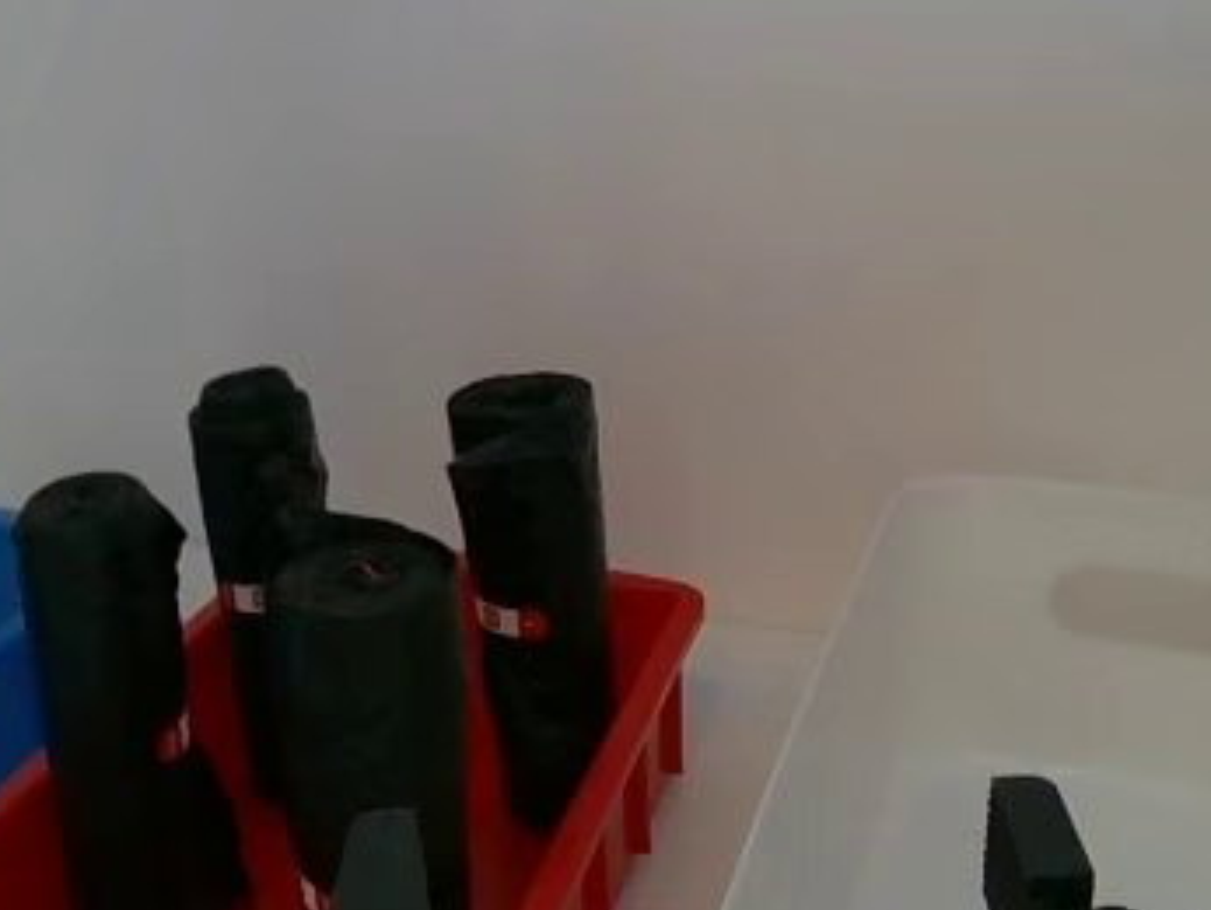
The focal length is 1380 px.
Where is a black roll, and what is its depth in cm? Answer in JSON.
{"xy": [155, 869], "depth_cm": 39.9}
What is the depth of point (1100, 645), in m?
0.497
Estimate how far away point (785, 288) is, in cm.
56.3
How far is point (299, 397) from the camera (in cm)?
46.2
